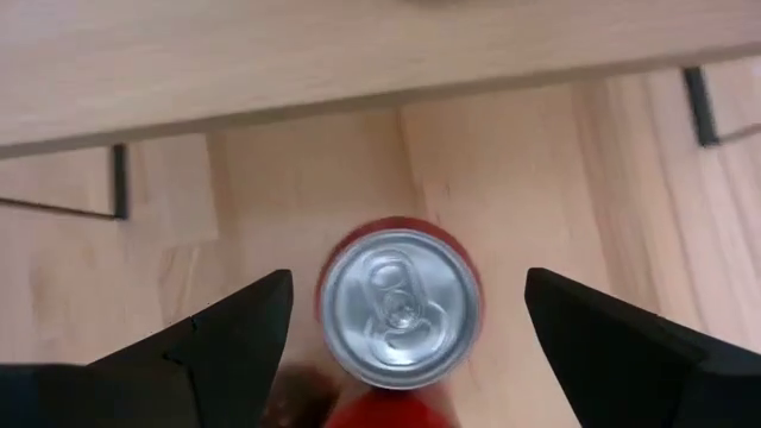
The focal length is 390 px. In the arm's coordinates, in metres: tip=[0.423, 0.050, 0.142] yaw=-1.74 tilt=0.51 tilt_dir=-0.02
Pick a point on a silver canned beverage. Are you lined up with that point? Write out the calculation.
Silver canned beverage: pixel (421, 293)
Going straight down, the gripper lands at: (412, 278)
Offset right in the image ≈ 0.003 m
Offset up in the image ≈ -0.005 m
Image right, in the arm's axes = (cos(yaw), sin(yaw)) = (cos(-1.74), sin(-1.74)) = (-0.168, -0.986)
Image up, in the arm's axes = (-sin(yaw), cos(yaw)) = (0.986, -0.168)
Move = offset right × image right + offset up × image up = 0.003 × (-0.168, -0.986) + (-0.005) × (0.986, -0.168) = (-0.005, -0.002) m
Goal = tip + move = (0.423, 0.050) + (-0.005, -0.002) = (0.418, 0.048) m
Length of the move = √((-0.005)² + (-0.002)²) = 0.005 m
Lined up (within 0.02 m)? 0.005 < 0.02, so yes
